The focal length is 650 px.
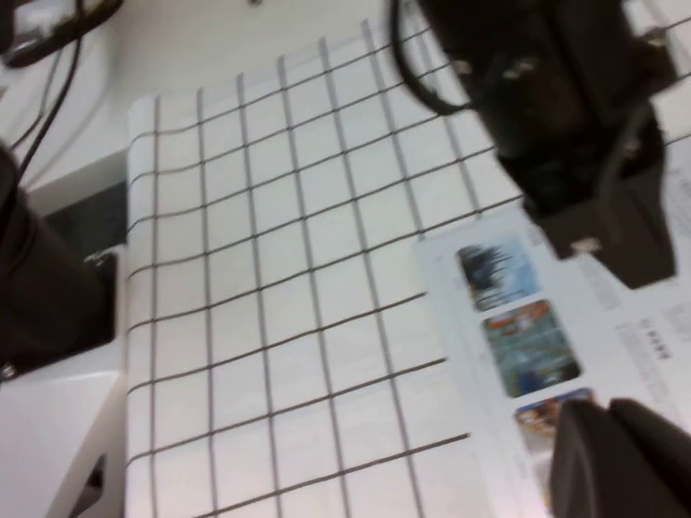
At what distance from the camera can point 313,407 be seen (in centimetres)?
40.6

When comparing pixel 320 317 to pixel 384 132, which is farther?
pixel 384 132

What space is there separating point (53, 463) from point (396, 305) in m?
0.257

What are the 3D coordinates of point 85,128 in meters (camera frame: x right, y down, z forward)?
(-0.250, -0.140, 0.641)

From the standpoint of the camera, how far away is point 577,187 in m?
0.216

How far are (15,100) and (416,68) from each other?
44.7 cm

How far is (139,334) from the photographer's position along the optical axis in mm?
483

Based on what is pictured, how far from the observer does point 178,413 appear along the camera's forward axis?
0.437m

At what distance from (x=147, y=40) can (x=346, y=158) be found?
309 mm

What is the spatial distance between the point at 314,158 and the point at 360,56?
0.113m

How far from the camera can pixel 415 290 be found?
16.72 inches

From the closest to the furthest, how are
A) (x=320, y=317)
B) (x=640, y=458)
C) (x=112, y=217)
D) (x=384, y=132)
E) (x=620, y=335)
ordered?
1. (x=640, y=458)
2. (x=620, y=335)
3. (x=320, y=317)
4. (x=384, y=132)
5. (x=112, y=217)

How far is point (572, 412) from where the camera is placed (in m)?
0.110

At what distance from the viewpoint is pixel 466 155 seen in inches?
18.67

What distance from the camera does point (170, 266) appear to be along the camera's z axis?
50.7 cm

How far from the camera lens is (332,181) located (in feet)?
1.642

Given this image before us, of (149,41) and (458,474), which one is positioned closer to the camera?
(458,474)

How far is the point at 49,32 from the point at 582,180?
0.701m

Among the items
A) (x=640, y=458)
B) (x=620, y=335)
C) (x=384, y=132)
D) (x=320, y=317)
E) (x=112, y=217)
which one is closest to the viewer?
(x=640, y=458)

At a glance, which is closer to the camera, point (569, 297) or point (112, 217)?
point (569, 297)

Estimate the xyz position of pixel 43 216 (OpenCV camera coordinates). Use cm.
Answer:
(-29.0, -5.5, 64.0)

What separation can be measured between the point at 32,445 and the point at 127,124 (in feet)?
0.993

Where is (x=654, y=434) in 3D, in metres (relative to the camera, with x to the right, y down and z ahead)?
(0.047, 0.025, 0.101)
